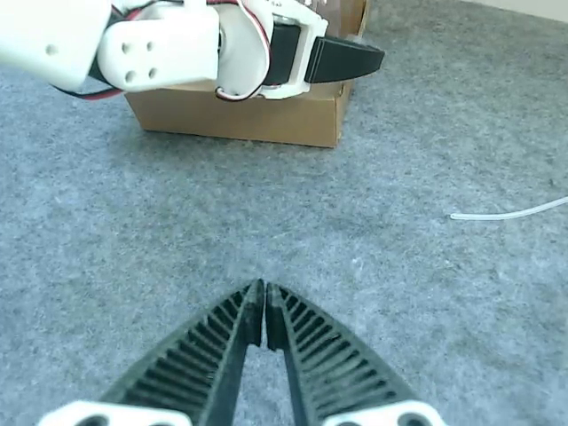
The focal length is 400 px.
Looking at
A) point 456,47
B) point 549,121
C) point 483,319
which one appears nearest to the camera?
point 483,319

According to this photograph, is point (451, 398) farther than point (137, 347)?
No

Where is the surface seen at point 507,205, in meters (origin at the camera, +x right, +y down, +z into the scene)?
(0.125, -0.005, 0.235)

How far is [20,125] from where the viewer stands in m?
0.32

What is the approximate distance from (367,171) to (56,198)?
0.681 feet

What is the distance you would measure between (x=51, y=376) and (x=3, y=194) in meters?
0.15

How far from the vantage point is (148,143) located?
29.7 cm

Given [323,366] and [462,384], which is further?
[462,384]

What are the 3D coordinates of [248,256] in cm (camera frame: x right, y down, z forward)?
(-2.6, 2.4, 22.7)

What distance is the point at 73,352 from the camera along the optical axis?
0.653 ft

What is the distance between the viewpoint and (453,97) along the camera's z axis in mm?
302

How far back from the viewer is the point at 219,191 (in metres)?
0.26

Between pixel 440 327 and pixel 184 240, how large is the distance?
0.15m

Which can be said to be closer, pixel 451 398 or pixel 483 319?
pixel 451 398

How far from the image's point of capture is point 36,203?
26.6 cm

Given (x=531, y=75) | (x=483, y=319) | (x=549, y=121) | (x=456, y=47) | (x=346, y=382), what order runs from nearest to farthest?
(x=346, y=382)
(x=483, y=319)
(x=549, y=121)
(x=531, y=75)
(x=456, y=47)

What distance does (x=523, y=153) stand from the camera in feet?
0.85

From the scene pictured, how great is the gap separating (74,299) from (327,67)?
0.620 ft

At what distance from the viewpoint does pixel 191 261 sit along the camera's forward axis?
228 millimetres

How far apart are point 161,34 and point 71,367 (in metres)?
0.16

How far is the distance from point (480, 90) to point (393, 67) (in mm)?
72

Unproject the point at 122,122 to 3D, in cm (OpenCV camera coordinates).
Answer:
(-13.5, -7.1, 31.5)

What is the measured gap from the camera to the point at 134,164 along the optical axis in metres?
0.28
